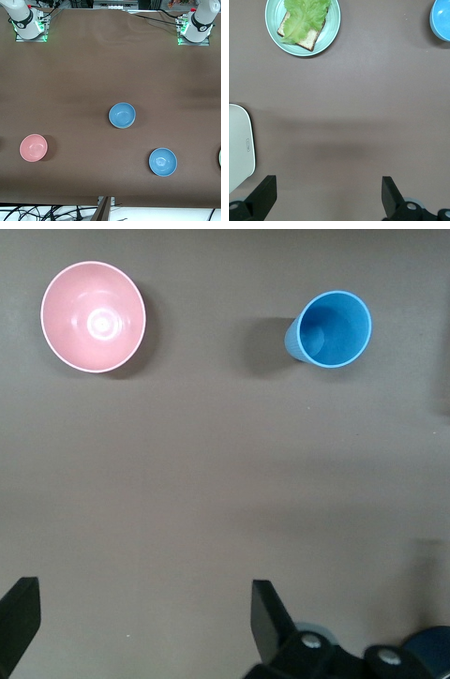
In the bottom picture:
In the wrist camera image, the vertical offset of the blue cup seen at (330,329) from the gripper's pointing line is 18.9 cm up.
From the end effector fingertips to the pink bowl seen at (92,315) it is 43.2 cm.
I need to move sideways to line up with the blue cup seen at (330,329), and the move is 22.3 cm to the right.
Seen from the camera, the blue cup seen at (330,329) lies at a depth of 47.8 cm.
